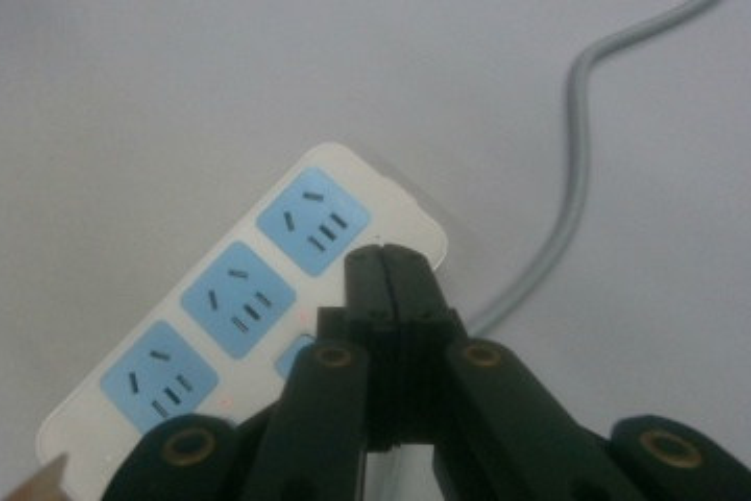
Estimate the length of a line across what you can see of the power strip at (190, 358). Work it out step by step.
Actual size ≈ 15.8 cm
Endpoints: (69, 458), (398, 187)
Size in pixels = √((398 - 69)² + (458 - 187)²) = 426 px
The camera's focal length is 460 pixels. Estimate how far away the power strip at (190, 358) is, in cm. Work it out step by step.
Distance = focal length × actual size / size in pixels = 460 × 15.8 / 426 = 17.1 cm
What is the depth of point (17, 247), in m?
0.21
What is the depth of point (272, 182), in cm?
21.4
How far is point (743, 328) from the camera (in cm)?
19.0
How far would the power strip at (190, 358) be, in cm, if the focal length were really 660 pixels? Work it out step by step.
Distance = focal length × actual size / size in pixels = 660 × 15.8 / 426 = 24.5 cm
